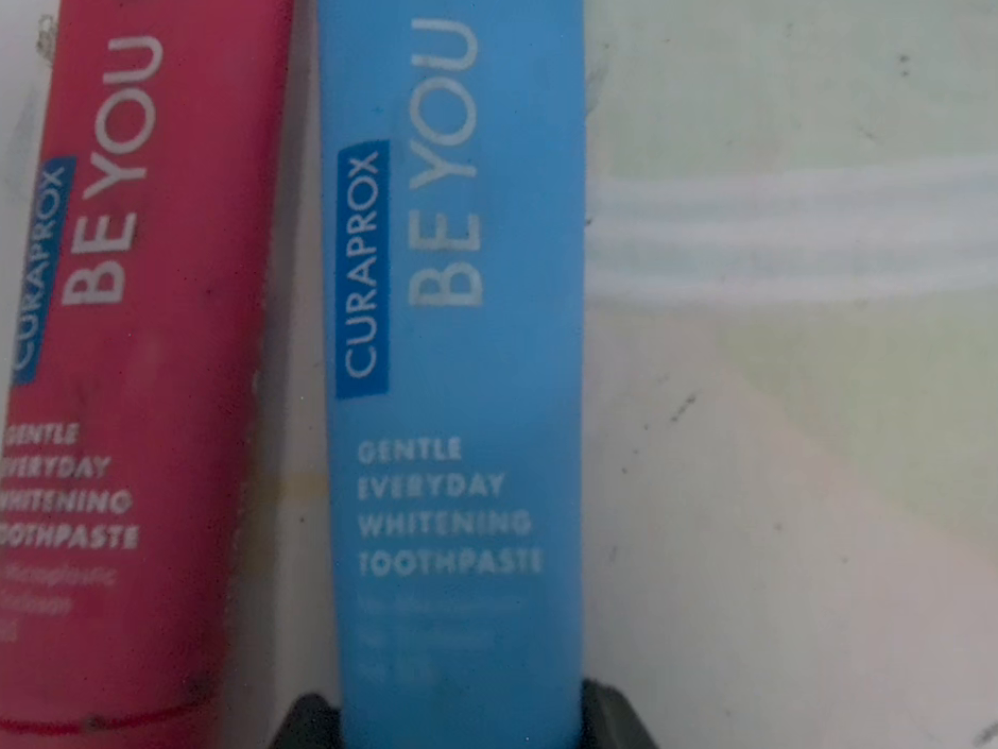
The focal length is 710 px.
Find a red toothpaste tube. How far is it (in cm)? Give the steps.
Pixel: (141, 298)
Endpoints: (15, 337), (259, 366)
Span in the image = √((259 - 15)² + (366 - 337)²) = 246 px
Physical span ≈ 3.4 cm
Depth = focal length × physical span / span in the image = 710 × 3.4 / 246 = 9.8 cm
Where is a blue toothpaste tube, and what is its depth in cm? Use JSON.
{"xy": [451, 298], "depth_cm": 9.1}
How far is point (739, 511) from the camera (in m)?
0.103
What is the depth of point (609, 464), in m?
0.107
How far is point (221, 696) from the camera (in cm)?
10.9
